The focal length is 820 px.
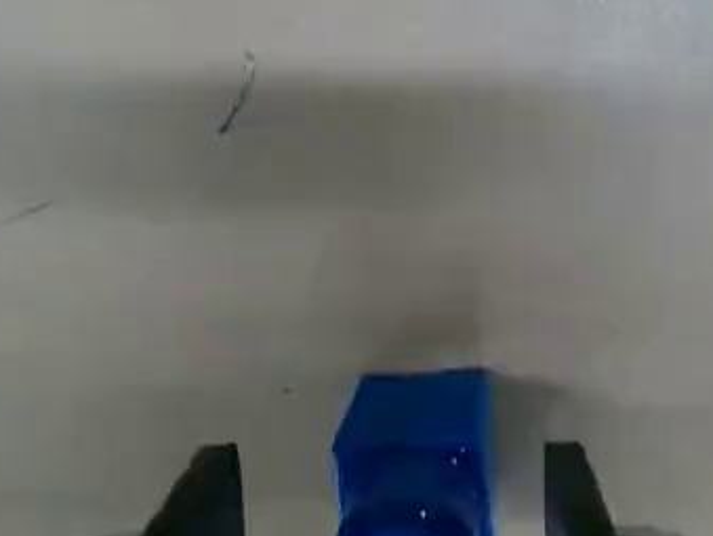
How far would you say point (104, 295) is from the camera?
0.677 ft

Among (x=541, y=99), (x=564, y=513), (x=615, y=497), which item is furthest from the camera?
(x=615, y=497)

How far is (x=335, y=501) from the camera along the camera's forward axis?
0.21 meters

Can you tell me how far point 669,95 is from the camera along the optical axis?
172 mm

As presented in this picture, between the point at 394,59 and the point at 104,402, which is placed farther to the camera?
the point at 104,402

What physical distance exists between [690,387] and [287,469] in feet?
0.33

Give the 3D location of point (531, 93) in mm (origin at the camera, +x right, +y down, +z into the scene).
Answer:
(39, -39, 177)

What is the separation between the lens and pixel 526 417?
196 millimetres

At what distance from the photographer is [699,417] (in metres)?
0.19

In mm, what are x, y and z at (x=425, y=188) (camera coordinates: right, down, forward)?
(16, -18, 186)

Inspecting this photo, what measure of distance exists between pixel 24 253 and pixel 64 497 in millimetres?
64

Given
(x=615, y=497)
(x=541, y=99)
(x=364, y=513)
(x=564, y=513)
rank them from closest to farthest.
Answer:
(x=564, y=513) → (x=364, y=513) → (x=541, y=99) → (x=615, y=497)

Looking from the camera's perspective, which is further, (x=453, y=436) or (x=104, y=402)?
(x=104, y=402)

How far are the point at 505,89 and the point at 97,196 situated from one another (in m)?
0.10

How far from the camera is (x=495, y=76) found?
177 millimetres

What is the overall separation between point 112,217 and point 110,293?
0.062 feet

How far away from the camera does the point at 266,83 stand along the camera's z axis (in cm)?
18.7

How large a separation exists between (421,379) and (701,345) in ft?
0.21

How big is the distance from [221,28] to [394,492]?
10.8 centimetres

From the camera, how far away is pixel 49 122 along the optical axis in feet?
0.65

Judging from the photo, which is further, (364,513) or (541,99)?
(541,99)

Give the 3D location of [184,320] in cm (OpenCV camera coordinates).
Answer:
(-4.1, 1.2, 20.4)

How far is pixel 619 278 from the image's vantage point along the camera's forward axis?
7.23 inches
